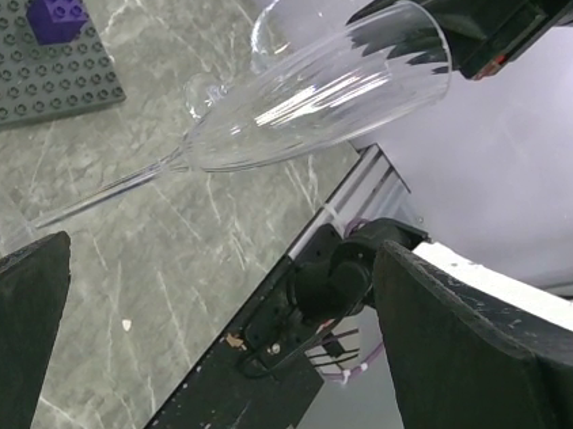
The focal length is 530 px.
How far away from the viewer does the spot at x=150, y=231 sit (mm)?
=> 495 millimeters
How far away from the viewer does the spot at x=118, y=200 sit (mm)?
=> 481 millimeters
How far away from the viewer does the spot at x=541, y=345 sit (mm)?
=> 82 millimeters
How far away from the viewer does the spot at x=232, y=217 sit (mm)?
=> 569 millimeters
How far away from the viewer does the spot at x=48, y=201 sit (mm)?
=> 434 millimeters
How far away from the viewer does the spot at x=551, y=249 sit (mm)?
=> 761 millimeters
